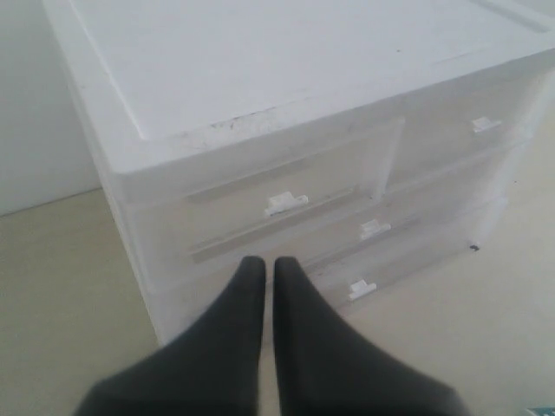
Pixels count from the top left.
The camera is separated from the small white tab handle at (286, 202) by 11 inches.
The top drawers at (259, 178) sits 10 inches from the camera.
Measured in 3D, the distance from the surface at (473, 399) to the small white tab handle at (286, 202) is 9 inches.
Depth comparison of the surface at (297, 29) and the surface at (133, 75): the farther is the surface at (297, 29).
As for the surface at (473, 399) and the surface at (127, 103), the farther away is the surface at (473, 399).
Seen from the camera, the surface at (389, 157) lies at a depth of 12 inches.
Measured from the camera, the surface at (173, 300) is 11 inches away.
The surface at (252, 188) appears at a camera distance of 10 inches.
